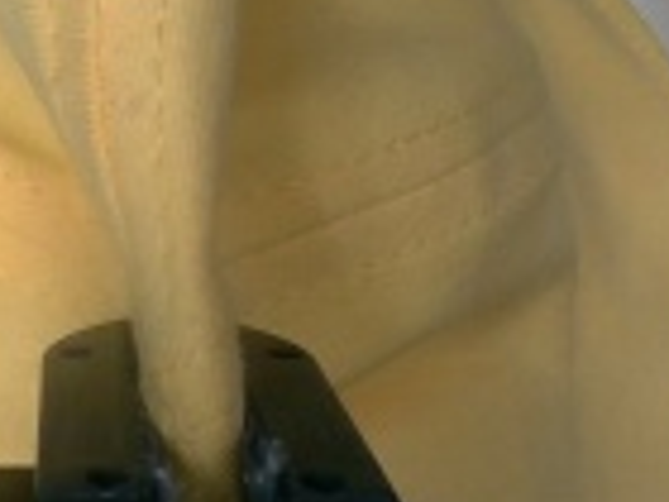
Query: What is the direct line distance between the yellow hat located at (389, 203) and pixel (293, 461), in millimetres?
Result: about 78 mm
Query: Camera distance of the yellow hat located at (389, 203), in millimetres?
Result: about 157 mm
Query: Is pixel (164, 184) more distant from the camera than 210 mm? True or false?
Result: false
